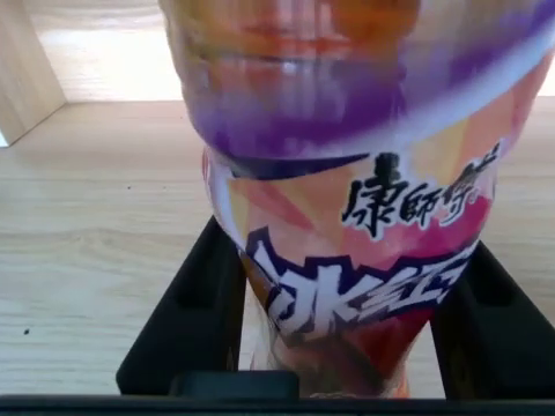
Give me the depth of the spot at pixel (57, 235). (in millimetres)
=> 262 millimetres.
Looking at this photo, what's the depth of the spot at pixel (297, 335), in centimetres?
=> 8.6 centimetres.
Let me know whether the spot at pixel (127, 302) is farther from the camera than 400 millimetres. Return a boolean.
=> False
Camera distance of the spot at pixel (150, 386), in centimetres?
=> 6.7 centimetres.
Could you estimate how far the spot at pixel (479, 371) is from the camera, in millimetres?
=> 70 millimetres.
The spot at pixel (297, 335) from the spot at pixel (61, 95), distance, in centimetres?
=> 45.6 centimetres.
